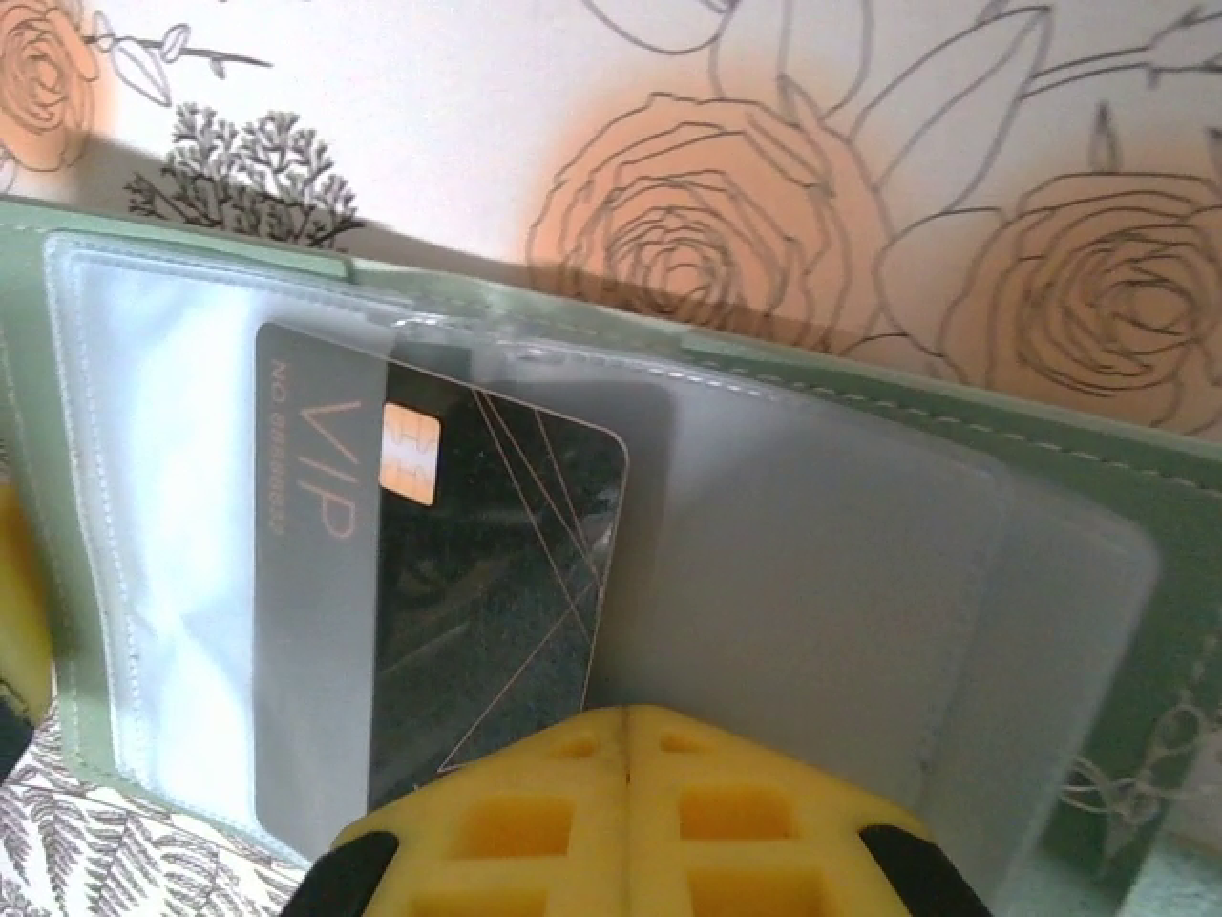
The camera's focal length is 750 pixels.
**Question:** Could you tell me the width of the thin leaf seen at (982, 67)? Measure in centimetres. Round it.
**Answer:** 1 centimetre

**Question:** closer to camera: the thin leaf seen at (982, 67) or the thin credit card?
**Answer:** the thin leaf

